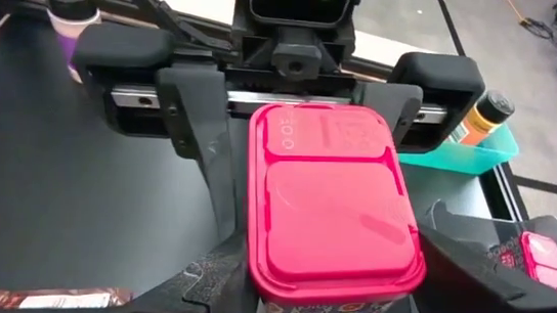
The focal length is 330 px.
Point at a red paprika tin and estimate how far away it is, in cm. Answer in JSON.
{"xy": [336, 259], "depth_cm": 8.2}
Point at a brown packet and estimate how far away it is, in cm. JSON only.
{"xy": [99, 297], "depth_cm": 29.0}
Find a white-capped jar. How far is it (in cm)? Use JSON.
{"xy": [72, 24], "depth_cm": 35.0}
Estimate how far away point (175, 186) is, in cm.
37.6
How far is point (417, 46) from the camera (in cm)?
246.6
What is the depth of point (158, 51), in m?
0.138
